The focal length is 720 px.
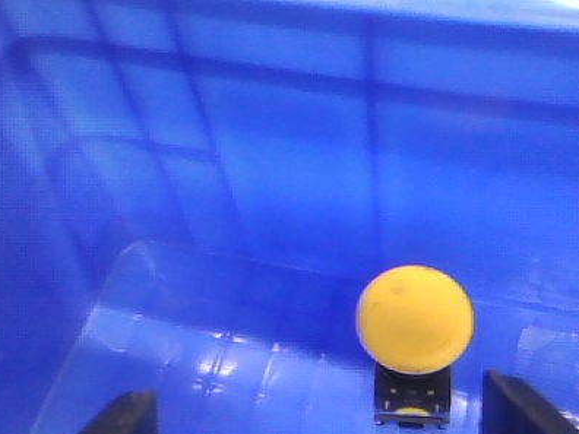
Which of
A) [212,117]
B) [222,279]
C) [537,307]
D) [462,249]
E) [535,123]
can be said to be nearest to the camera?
[535,123]

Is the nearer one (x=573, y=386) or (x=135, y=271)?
(x=573, y=386)

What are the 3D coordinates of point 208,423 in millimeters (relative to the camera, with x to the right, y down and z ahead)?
(-34, 88, 304)

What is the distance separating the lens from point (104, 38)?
247 millimetres

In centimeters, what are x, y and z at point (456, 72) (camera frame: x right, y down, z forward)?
(4.9, -4.3, 21.3)

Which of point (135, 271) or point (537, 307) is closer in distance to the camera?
point (537, 307)

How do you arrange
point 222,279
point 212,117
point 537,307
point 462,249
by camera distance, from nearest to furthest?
point 212,117, point 462,249, point 537,307, point 222,279

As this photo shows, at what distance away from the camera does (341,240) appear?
1.012 feet

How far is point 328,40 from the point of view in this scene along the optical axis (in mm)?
218

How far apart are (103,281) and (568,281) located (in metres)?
0.209

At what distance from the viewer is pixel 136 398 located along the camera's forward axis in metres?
0.108

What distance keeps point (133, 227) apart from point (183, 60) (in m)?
0.126

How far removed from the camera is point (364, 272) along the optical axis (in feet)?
1.071

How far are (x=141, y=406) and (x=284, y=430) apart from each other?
0.205 m

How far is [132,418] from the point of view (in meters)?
0.100

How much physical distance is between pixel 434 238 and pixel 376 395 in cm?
6.7

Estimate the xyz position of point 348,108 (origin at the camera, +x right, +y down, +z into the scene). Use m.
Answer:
(0.020, -0.036, 0.239)

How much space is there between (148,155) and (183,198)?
0.028 meters

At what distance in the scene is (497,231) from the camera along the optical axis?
0.890ft

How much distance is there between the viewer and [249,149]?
27.4 centimetres

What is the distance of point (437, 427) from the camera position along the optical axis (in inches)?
11.44

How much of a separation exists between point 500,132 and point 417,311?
0.064 metres
